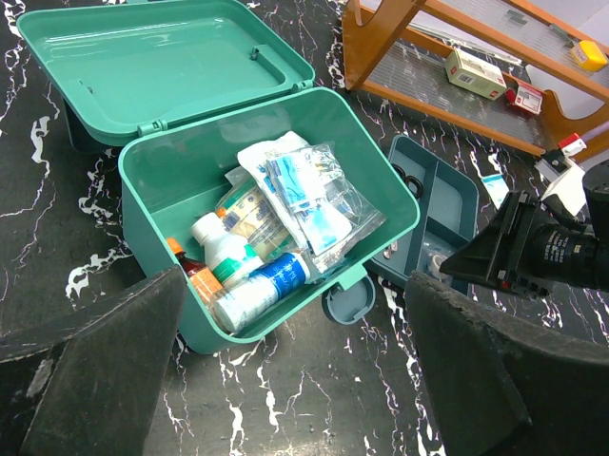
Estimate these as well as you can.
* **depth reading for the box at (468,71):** 65.9 cm
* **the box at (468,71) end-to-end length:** 12.2 cm
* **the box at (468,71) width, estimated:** 5.9 cm
